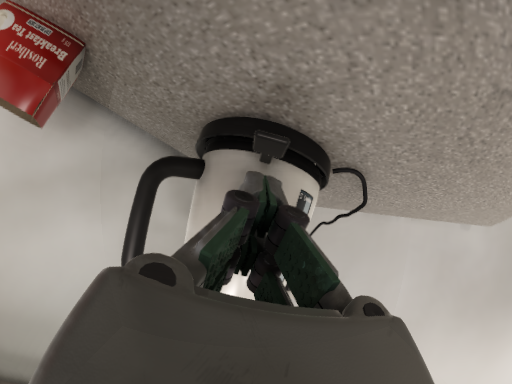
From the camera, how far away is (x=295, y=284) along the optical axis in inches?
2.70

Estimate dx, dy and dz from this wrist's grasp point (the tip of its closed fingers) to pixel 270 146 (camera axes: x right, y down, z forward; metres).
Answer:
(0.013, -0.050, 0.017)

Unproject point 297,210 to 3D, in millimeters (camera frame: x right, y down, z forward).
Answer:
(19, 9, 91)

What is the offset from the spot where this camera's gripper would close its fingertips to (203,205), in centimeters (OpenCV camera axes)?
(-5.0, -0.3, 6.3)

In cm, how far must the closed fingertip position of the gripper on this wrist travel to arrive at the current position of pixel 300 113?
9.7

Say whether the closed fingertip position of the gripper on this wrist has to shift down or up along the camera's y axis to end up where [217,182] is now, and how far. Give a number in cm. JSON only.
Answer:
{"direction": "up", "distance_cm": 2.5}

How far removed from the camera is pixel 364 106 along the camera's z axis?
12.2 cm

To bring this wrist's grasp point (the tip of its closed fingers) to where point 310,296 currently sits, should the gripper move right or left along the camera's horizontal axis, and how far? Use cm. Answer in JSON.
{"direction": "right", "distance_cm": 2.1}

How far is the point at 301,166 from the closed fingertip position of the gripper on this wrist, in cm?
9.0

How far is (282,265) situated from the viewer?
0.078m

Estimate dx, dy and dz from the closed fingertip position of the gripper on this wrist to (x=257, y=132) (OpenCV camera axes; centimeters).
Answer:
(0.3, -5.8, 0.7)

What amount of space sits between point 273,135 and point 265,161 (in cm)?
4.4

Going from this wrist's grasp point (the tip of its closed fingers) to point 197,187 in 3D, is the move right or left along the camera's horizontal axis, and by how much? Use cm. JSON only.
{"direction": "left", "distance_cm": 6.2}

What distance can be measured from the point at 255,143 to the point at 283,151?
2.2 centimetres

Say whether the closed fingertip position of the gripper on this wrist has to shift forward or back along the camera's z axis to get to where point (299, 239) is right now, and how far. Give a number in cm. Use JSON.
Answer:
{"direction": "back", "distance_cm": 5.6}

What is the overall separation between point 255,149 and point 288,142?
0.104ft

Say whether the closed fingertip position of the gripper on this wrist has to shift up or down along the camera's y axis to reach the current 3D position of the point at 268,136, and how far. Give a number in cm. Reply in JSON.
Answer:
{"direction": "up", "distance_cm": 5.5}

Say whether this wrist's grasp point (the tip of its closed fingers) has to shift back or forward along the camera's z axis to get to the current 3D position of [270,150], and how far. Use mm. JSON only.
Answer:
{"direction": "forward", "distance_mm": 23}

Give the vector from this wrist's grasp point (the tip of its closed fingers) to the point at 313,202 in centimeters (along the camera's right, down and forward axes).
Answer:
(6.6, -0.5, 8.5)

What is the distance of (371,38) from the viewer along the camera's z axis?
70mm
